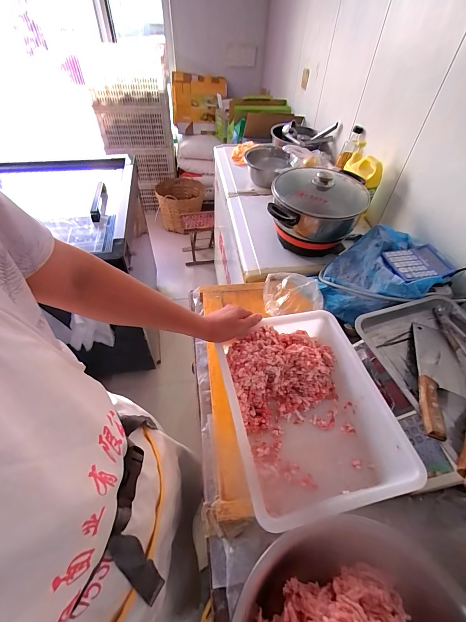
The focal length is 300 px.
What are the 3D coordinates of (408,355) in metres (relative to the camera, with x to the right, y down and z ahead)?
(0.403, 0.101, 0.682)

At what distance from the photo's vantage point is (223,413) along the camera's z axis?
0.635 m

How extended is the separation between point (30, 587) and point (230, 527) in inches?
15.91

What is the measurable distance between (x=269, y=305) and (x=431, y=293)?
410mm

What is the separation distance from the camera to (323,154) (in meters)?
1.353

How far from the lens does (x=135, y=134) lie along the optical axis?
79.39 inches

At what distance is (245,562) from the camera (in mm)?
507

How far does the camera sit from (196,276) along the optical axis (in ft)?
7.416

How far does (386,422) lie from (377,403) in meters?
0.034

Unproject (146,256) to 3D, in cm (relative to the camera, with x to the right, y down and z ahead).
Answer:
(-60.9, -38.4, 209.8)

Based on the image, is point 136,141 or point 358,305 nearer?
point 358,305

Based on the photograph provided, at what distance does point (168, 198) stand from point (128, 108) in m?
0.574

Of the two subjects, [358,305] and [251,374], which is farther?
[358,305]

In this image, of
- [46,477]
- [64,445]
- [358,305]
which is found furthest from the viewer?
[358,305]

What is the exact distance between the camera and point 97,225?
1.157m

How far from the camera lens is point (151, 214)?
252.3cm

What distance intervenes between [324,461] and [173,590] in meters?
0.367

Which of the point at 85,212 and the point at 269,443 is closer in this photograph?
the point at 269,443

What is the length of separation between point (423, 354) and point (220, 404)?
467mm

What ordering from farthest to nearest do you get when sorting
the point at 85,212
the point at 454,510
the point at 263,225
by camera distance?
the point at 85,212, the point at 263,225, the point at 454,510

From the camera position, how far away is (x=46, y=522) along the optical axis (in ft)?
0.693

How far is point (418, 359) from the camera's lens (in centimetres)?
64.2

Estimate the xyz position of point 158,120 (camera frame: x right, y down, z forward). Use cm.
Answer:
(-48.9, -125.3, 195.8)
